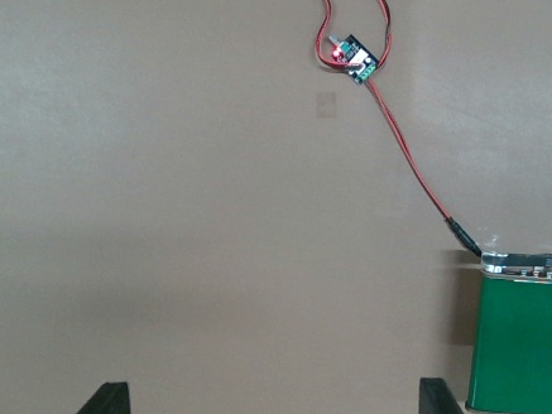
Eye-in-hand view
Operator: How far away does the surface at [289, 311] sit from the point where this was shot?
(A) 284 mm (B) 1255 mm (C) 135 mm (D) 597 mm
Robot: D
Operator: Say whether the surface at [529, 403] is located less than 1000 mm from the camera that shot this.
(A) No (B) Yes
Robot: B
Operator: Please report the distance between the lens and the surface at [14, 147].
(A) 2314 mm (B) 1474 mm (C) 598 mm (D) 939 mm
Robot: C
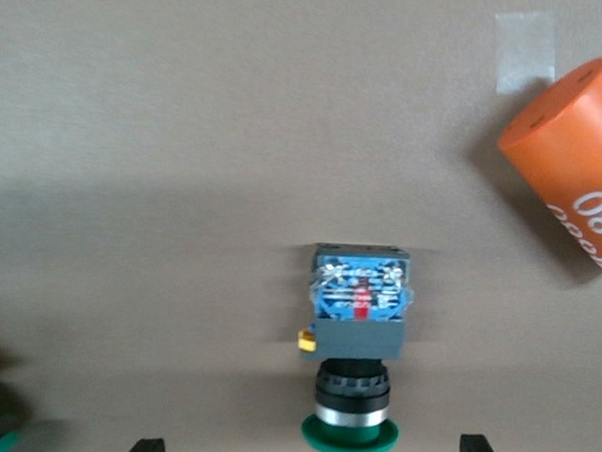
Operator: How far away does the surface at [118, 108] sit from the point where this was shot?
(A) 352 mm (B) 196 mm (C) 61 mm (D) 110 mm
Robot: B
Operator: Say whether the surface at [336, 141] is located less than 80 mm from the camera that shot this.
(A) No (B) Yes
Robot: A
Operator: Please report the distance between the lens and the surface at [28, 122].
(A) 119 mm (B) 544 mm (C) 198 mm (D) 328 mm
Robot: C
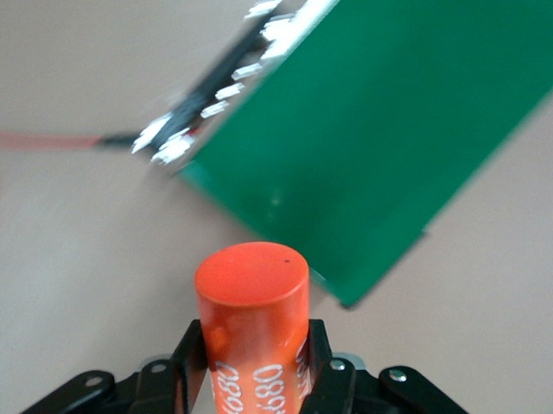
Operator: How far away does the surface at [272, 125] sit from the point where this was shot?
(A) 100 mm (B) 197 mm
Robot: B
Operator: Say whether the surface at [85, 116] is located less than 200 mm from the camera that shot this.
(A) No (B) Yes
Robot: A
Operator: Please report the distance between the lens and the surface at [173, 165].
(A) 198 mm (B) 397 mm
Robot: A
